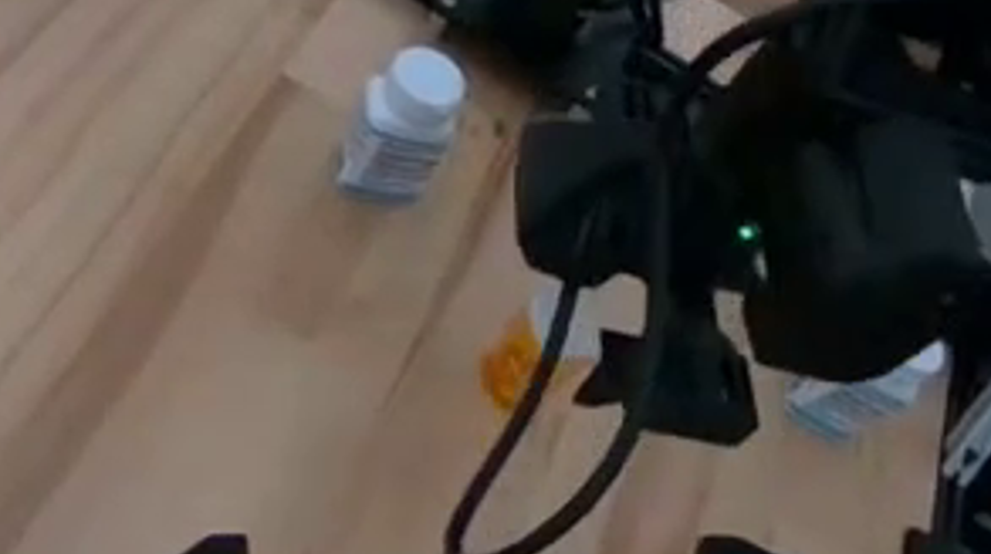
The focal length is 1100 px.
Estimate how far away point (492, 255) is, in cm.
63.1
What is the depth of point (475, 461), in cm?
56.5
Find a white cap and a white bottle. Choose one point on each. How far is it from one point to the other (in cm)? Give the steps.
White cap: pixel (427, 86), depth ≈ 55.2 cm
White bottle: pixel (397, 143), depth ≈ 57.0 cm
Gap in the image plane ≈ 2.9 cm
Depth gap = 57.0 − 55.2 = 1.8 cm
Straight-line distance = √(gap in the image plane² + depth gap²) = √(2.9² + 1.8²) = 3.4 cm
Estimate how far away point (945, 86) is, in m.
0.354
